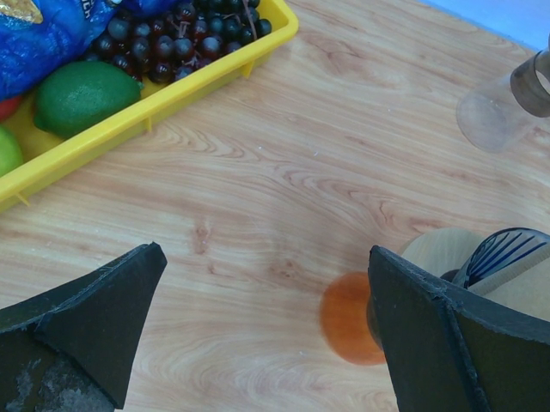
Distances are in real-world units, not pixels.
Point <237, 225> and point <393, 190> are 19.1cm apart.
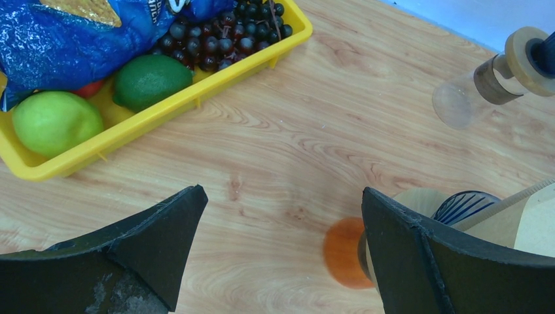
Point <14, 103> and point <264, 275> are 30.2cm apart.
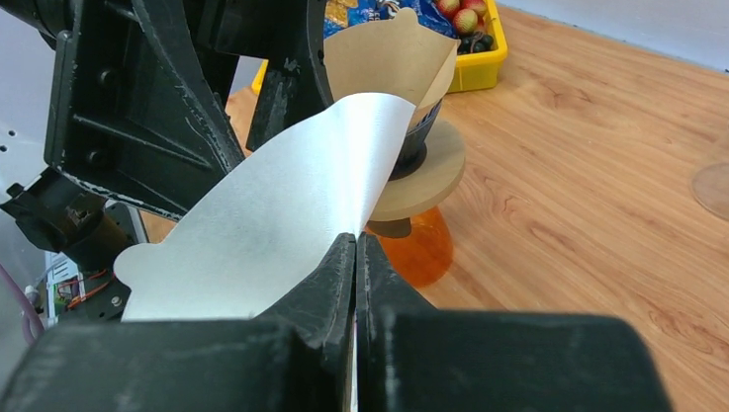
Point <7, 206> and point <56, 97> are 36.6cm apart.
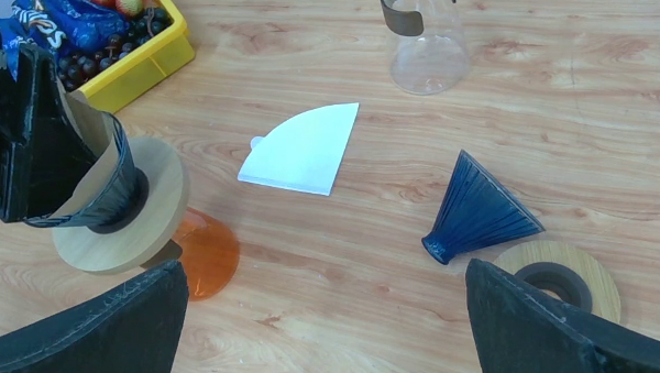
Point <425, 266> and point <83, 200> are 28.1cm apart.
